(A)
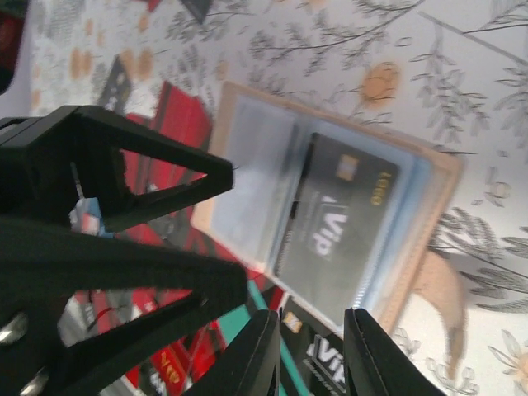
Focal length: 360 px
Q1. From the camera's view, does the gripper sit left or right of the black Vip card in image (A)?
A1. left

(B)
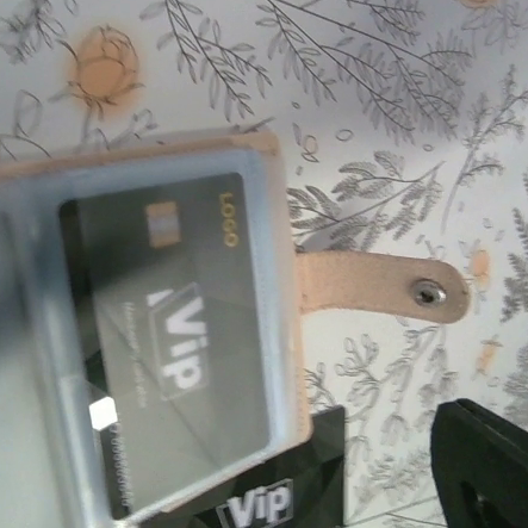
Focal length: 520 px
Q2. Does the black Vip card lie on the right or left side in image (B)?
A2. left

